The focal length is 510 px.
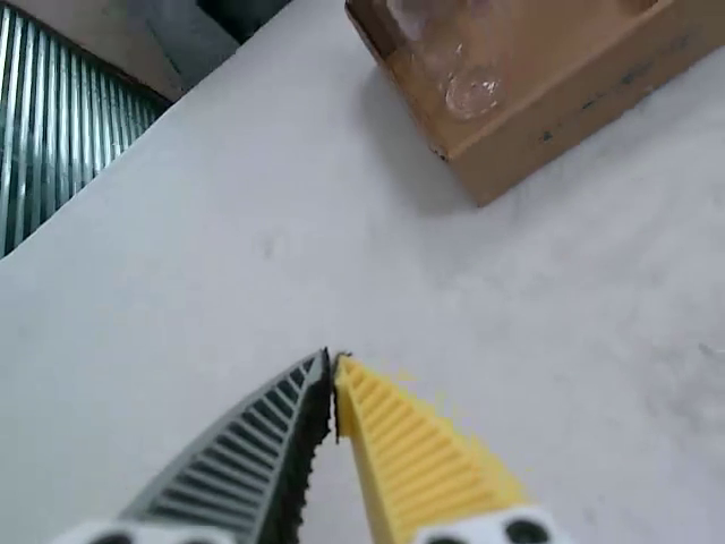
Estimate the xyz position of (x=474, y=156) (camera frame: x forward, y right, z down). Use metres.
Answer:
(0.258, 0.055, -0.059)

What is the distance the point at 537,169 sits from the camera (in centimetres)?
27.5

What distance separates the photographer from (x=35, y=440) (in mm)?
442

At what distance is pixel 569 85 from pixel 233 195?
0.265 m

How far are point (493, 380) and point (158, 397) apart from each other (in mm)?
259

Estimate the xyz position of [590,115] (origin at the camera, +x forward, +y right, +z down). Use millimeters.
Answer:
(258, 113, -79)

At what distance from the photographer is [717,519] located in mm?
192

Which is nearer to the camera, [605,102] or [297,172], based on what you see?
[605,102]

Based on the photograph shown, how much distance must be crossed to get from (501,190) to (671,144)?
0.265ft

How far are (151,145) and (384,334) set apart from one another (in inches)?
13.41

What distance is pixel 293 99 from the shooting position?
16.14 inches

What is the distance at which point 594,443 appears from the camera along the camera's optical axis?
0.711 ft

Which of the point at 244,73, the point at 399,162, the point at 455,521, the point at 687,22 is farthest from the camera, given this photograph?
the point at 244,73

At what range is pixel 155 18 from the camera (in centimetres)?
50.0

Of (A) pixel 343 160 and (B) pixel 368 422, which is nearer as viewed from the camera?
(B) pixel 368 422

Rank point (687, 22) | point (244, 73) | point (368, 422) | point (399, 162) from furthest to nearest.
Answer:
point (244, 73) → point (399, 162) → point (687, 22) → point (368, 422)

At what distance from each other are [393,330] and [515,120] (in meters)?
0.127

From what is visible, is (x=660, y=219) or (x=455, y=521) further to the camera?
(x=660, y=219)

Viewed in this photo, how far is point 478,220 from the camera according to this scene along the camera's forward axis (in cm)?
28.4

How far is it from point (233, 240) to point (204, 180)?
7.7 cm

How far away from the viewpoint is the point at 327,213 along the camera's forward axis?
354 millimetres

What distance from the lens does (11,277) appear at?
55.3 centimetres

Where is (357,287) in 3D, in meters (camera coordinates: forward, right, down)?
(0.321, -0.004, 0.009)
